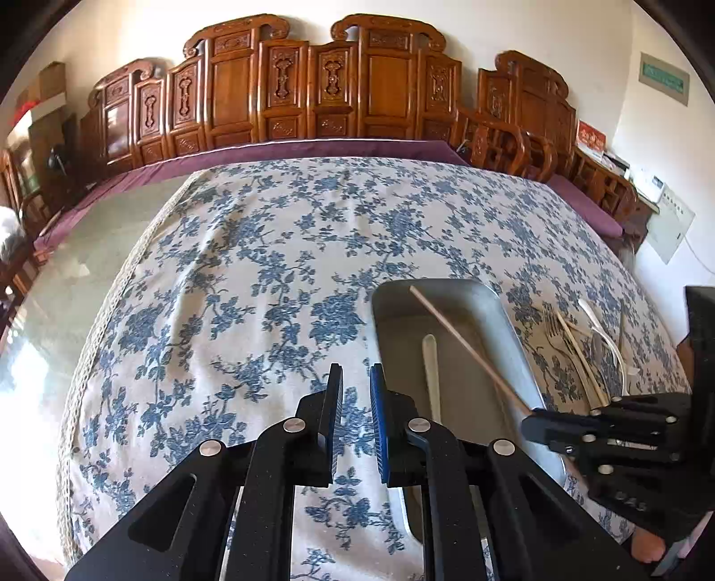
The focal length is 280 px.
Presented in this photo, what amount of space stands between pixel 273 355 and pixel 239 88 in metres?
1.261

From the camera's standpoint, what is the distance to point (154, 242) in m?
0.343

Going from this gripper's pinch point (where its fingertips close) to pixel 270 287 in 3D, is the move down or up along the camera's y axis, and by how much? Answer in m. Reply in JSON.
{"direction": "up", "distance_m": 0.053}

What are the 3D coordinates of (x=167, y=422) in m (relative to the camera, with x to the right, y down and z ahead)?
(-0.166, 0.103, 0.182)

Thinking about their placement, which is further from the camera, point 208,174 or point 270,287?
point 208,174

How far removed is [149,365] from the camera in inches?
8.41

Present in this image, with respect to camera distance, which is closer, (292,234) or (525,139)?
(292,234)

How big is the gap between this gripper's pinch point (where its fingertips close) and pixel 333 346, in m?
0.121

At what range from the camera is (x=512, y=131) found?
2.126 ft

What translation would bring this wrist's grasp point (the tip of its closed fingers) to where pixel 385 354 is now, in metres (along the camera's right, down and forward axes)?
(0.026, 0.010, 0.114)

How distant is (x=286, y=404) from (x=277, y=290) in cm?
12.9

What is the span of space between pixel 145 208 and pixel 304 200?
0.351 metres

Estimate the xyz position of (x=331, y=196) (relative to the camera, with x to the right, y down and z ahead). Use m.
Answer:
(-0.042, -0.179, 0.434)

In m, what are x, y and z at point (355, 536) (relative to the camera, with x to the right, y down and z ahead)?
(-0.002, 0.164, 0.143)

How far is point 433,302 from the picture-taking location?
0.254m

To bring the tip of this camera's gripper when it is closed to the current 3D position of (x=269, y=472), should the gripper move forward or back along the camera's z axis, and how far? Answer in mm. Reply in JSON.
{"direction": "back", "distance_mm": 72}

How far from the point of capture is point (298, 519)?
5.83 inches

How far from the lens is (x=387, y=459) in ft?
0.233

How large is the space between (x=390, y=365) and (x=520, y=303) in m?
0.192

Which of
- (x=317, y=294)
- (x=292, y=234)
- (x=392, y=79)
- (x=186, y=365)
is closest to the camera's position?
(x=186, y=365)

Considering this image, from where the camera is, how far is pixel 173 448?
169 millimetres

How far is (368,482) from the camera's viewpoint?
17.2cm

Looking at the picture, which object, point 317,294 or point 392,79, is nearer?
point 317,294

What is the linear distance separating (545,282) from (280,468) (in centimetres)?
40.8

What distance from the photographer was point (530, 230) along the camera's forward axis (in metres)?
0.425

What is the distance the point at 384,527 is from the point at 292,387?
137mm

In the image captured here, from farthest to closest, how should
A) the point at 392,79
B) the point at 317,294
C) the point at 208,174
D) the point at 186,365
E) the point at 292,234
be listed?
the point at 392,79 > the point at 208,174 > the point at 292,234 > the point at 317,294 > the point at 186,365
